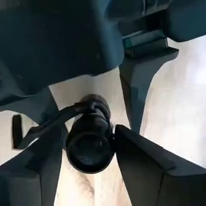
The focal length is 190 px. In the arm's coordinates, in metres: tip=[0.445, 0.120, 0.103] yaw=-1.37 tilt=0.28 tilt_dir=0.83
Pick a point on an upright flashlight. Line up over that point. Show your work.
Upright flashlight: pixel (89, 139)
Going straight down, the gripper lands at: (94, 135)
Gap right in the picture ≈ -0.002 m
Gap up in the picture ≈ 0.001 m
Picture right, in the arm's axes = (cos(yaw), sin(yaw)) = (cos(-1.37), sin(-1.37)) = (0.199, -0.980)
Picture up, in the arm's axes = (-sin(yaw), cos(yaw)) = (0.980, 0.199)
Move = gap right × picture right + gap up × picture up = -0.002 × (0.199, -0.980) + 0.001 × (0.980, 0.199) = (0.001, 0.002) m
Target = tip + move = (0.445, 0.120) + (0.001, 0.002) = (0.446, 0.122) m
Distance to move = √(0.001² + 0.002²) = 0.002 m
Already lined up (within 0.02 m)? 0.002 < 0.02, so yes
